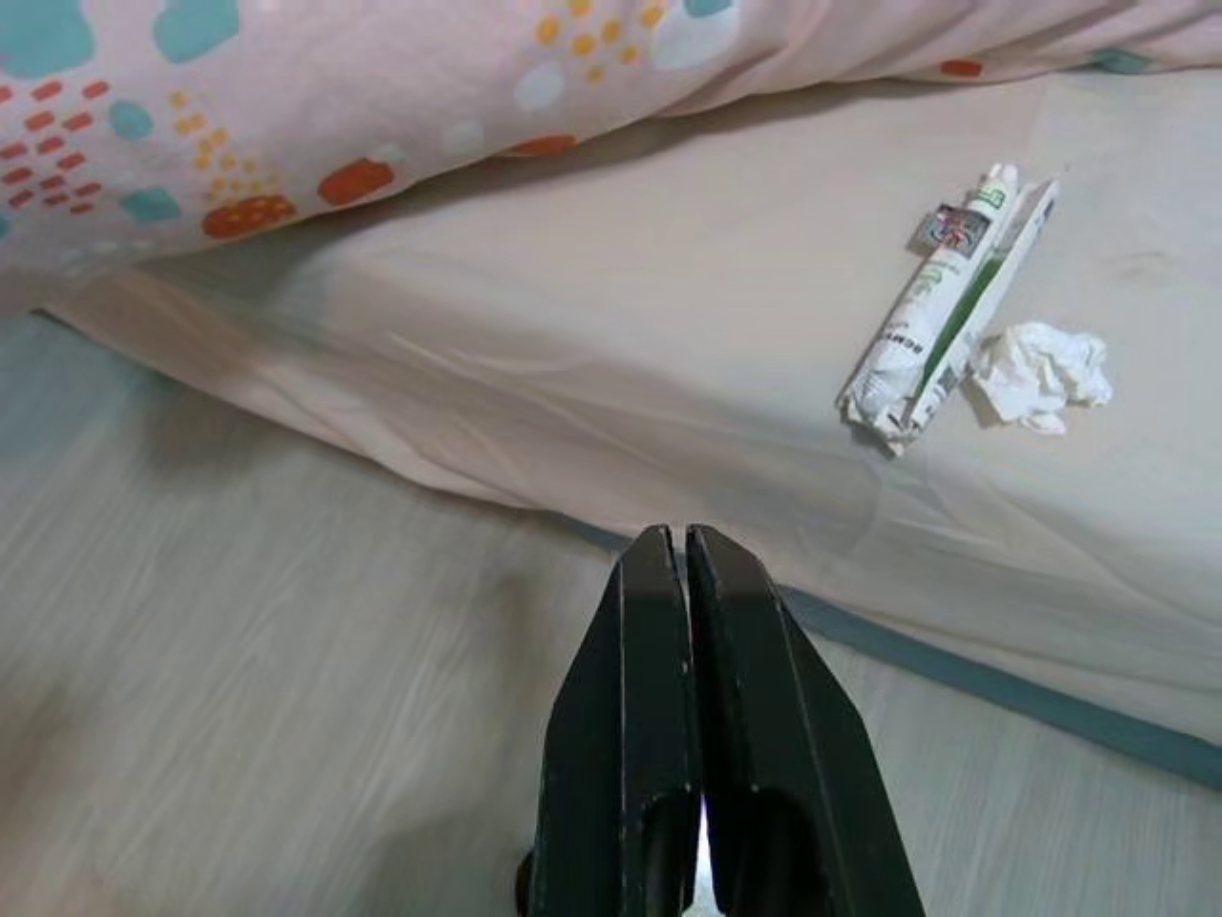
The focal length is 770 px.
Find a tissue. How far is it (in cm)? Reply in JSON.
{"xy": [1037, 367], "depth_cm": 29.4}
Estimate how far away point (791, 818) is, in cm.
6.4
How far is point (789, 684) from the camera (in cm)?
7.3
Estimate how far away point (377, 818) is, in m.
0.657
